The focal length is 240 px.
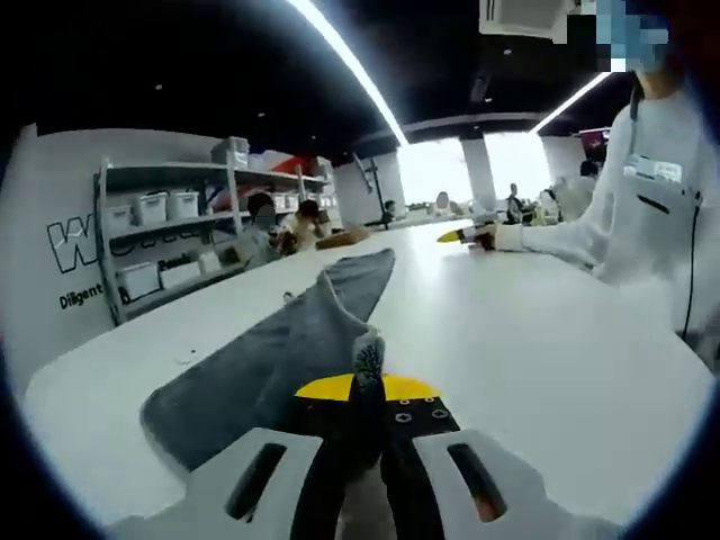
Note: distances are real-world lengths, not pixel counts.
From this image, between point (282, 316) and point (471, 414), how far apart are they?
12.49 inches

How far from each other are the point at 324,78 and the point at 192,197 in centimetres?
229.8

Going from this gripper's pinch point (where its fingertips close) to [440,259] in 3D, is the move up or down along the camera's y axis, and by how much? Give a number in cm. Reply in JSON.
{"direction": "up", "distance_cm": 8.0}

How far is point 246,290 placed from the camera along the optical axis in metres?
0.643

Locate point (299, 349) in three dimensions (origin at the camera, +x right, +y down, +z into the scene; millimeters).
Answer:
(-72, 87, 248)

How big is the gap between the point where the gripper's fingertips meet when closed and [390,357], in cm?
9.2

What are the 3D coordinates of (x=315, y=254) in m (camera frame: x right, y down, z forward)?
(-0.264, -0.087, 1.251)

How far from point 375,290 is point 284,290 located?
0.839 feet

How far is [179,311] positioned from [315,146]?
16.827 feet

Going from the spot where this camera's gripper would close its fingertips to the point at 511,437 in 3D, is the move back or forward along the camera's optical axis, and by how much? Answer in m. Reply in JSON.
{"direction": "back", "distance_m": 0.034}

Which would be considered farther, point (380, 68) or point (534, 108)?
point (534, 108)

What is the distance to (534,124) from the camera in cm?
407.4

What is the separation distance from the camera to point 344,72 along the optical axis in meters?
2.403

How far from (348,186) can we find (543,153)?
5.706m

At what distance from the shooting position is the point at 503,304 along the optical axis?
26.1 centimetres

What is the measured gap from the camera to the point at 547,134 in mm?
4276

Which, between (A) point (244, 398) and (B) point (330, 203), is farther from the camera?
(B) point (330, 203)

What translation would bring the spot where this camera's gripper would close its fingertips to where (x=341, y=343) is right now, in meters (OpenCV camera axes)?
(-0.023, 0.028, 0.124)

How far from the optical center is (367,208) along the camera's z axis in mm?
6376

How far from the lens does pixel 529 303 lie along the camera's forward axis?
24.3 centimetres

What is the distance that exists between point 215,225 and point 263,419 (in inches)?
124.54

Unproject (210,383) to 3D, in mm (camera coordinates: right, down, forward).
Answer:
(-162, 118, 192)

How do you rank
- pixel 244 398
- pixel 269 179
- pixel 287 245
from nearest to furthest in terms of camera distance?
pixel 244 398 < pixel 287 245 < pixel 269 179

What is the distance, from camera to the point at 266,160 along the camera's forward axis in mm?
3819

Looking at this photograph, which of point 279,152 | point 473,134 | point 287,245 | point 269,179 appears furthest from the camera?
point 473,134

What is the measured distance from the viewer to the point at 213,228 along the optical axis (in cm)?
257.7

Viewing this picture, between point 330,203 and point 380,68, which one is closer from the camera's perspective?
point 380,68
